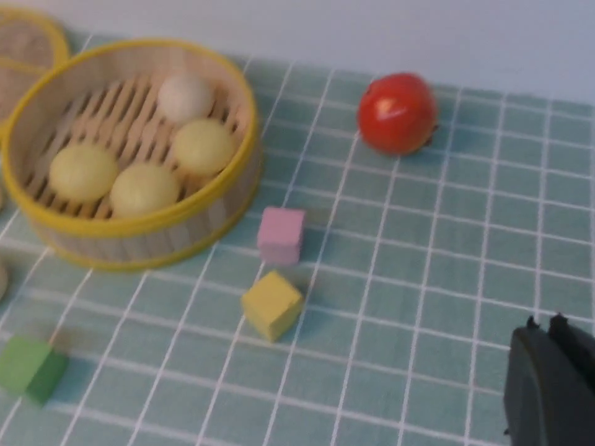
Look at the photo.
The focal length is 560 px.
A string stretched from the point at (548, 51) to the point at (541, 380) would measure five hundred sixty-three millimetres.
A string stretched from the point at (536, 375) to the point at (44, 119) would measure five hundred fifty millimetres.
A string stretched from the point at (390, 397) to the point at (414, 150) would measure two hundred forty-one millimetres.
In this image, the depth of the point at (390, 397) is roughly four hundred thirty millimetres.
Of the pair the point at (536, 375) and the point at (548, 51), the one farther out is the point at (548, 51).
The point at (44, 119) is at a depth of five hundred forty-seven millimetres.
